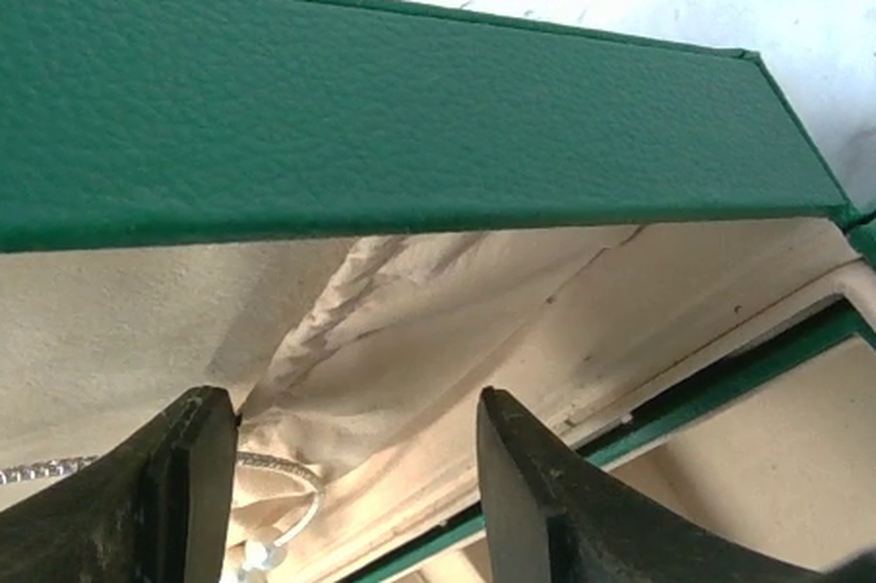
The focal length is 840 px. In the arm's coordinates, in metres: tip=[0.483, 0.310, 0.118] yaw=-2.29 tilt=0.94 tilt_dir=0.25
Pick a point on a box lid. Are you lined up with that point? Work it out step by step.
Box lid: pixel (140, 84)
Going straight down, the gripper lands at: (429, 374)
Gap right in the image ≈ 0.028 m (measured in the arm's xy plane; from this camera angle, the point appears left of the landing spot)
Gap up in the image ≈ 0.064 m
Image right, in the arm's axes = (cos(yaw), sin(yaw)) = (cos(-2.29), sin(-2.29)) = (-0.659, -0.752)
Image up, in the arm's axes = (-sin(yaw), cos(yaw)) = (0.752, -0.659)
Move = gap right · image right + gap up · image up = 0.028 · (-0.659, -0.752) + 0.064 · (0.752, -0.659) = (0.030, -0.063) m
Target = tip + move = (0.483, 0.310) + (0.030, -0.063) = (0.513, 0.247) m
Distance to move = √(0.030² + (-0.063)²) = 0.070 m
Lined up (within 0.02 m)? 0.070 ≥ 0.02, so no
